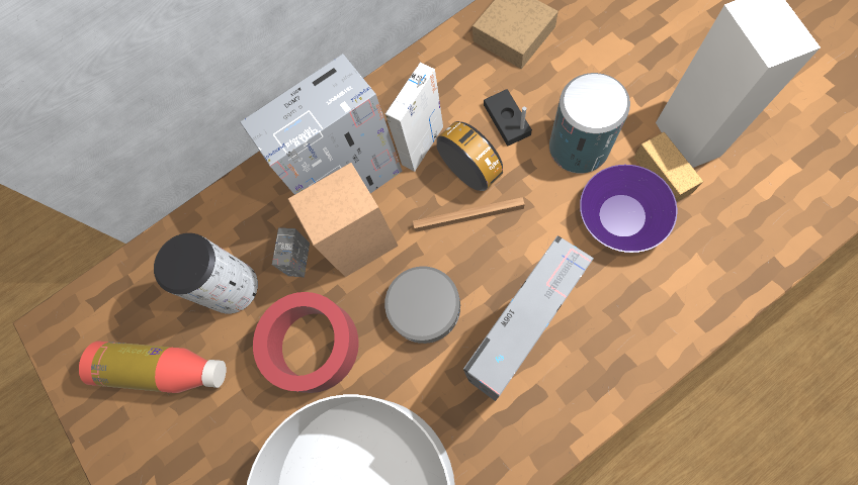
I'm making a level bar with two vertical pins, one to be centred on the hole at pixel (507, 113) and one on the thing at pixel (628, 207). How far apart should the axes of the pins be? About 19.1 centimetres.
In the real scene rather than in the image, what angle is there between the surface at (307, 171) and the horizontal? About 90 deg.
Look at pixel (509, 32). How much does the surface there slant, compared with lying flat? About 0 deg.
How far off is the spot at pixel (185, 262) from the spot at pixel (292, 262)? About 11.6 centimetres.
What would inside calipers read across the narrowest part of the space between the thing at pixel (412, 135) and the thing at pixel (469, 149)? About 1.8 centimetres.
